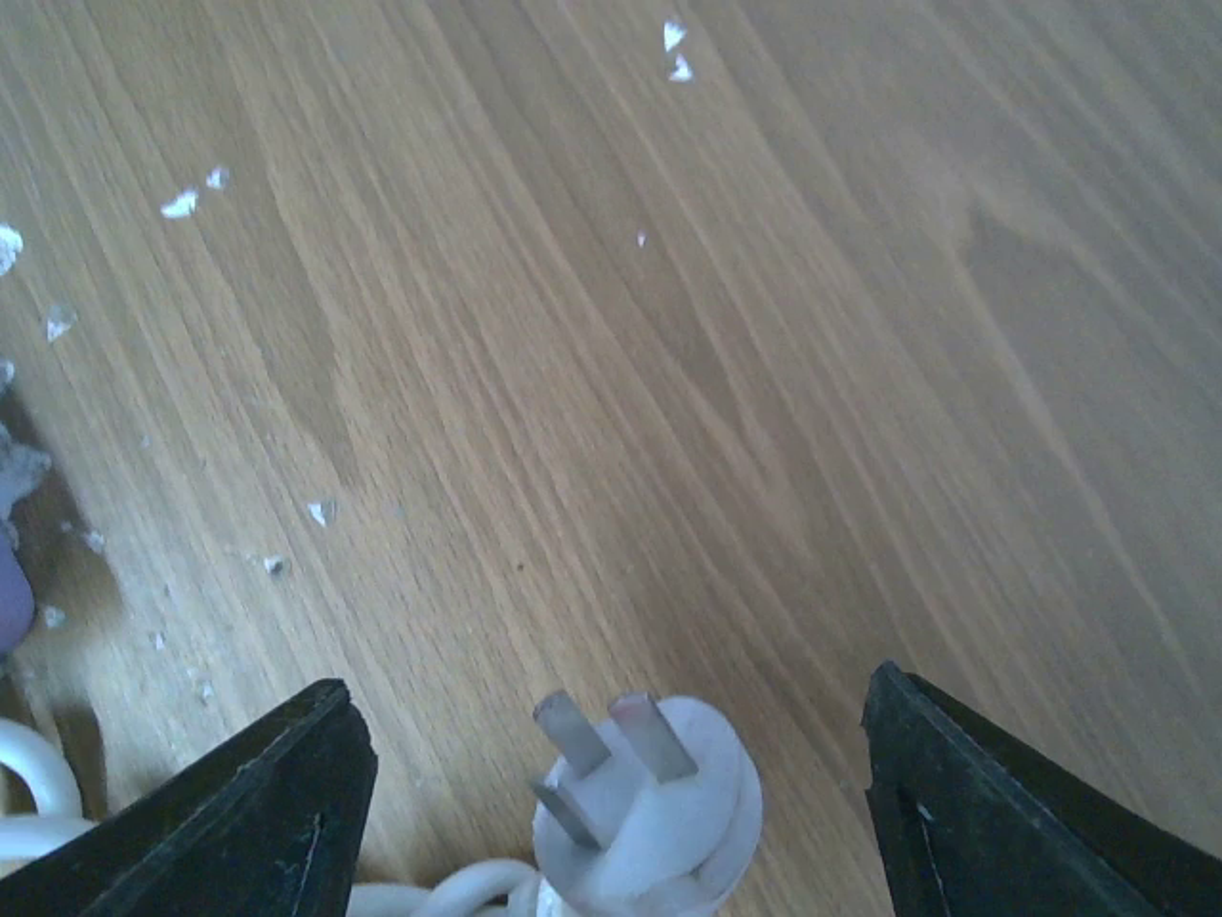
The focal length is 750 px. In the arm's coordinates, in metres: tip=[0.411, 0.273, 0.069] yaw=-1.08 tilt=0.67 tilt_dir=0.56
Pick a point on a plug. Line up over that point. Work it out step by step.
Plug: pixel (652, 801)
Where the gripper would land: (634, 684)
Offset right in the picture ~ 0.004 m
Offset up in the picture ~ -0.011 m
Picture right, in the arm's axes = (cos(yaw), sin(yaw)) = (cos(-1.08), sin(-1.08)) = (0.471, -0.882)
Picture up, in the arm's axes = (-sin(yaw), cos(yaw)) = (0.882, 0.471)
Move = offset right * picture right + offset up * picture up = 0.004 * (0.471, -0.882) + (-0.011) * (0.882, 0.471) = (-0.008, -0.009) m
New position = tip + move = (0.411, 0.273) + (-0.008, -0.009) = (0.403, 0.264) m
Length of the move = sqrt((-0.008)**2 + (-0.009)**2) = 0.012 m
Lined up to begin with (within 0.02 m)? 0.012 < 0.02, so yes
